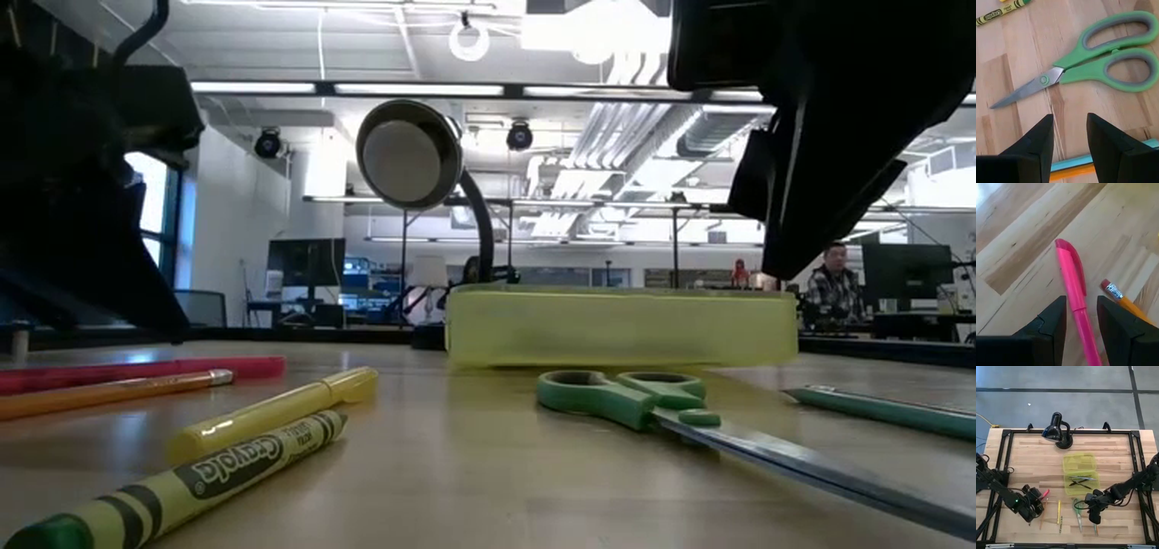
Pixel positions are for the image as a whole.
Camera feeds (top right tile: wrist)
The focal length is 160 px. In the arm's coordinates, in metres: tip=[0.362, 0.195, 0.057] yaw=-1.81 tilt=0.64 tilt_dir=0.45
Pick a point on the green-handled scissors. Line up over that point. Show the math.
Green-handled scissors: pixel (1102, 53)
Spot straight below the gripper: (1090, 116)
Error right in the picture ≈ 0.014 m
Error up in the picture ≈ 0.062 m
Picture right, in the arm's axes = (cos(yaw), sin(yaw)) = (cos(-1.81), sin(-1.81)) = (-0.237, -0.972)
Picture up, in the arm's axes = (-sin(yaw), cos(yaw)) = (0.972, -0.237)
Move = error right × picture right + error up × picture up = 0.014 × (-0.237, -0.972) + 0.062 × (0.972, -0.237) = (0.057, -0.028) m
Target = tip + move = (0.362, 0.195) + (0.057, -0.028) = (0.419, 0.167) m
Distance to move = √(0.057² + (-0.028)²) = 0.064 m
Lined up to begin with (within 0.02 m)? 0.064 ≥ 0.02, so no
